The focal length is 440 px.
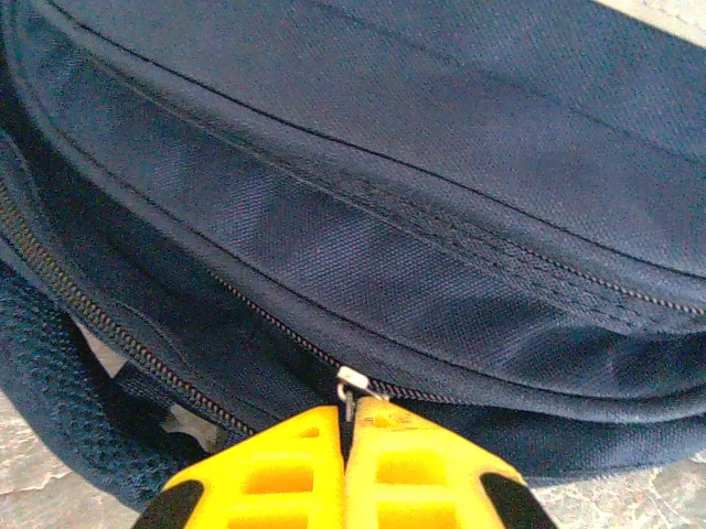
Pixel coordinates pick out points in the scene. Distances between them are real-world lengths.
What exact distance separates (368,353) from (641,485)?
0.122 m

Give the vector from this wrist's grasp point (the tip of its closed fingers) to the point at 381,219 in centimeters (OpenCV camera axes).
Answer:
(0.8, -4.7, 2.5)

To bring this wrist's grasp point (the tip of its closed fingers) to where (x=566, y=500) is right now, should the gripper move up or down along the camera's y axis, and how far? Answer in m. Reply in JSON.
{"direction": "down", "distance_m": 0.051}

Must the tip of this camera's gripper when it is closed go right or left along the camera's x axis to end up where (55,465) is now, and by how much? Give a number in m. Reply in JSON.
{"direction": "left", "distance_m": 0.114}

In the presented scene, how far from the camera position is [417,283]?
0.118m

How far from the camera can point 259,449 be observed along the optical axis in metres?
0.072

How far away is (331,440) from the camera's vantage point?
2.91 inches

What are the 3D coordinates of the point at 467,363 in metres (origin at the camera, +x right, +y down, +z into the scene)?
(0.032, 0.026, 0.117)

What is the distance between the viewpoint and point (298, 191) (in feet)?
0.390

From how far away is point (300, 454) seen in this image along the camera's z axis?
72mm

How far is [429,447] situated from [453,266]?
0.058m

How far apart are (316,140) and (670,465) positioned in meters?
0.169

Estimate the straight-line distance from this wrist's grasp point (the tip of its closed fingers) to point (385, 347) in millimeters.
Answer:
28

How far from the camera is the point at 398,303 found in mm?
117

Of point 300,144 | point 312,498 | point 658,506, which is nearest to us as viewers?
point 312,498

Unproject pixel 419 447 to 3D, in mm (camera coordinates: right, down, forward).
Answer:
(12, 30, 71)

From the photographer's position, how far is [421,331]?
0.117m

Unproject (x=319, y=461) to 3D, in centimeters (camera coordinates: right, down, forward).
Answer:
(-0.4, 3.1, 6.8)

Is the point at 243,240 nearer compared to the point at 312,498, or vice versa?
the point at 312,498

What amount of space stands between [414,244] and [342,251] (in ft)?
0.065

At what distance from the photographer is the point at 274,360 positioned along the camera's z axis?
0.441 ft

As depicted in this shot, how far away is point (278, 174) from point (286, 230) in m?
0.016

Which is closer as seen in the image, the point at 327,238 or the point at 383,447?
the point at 383,447

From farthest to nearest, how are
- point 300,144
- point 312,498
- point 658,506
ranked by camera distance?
point 658,506
point 300,144
point 312,498

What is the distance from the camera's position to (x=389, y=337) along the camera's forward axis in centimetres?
11.7

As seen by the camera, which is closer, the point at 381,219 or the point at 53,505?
the point at 381,219
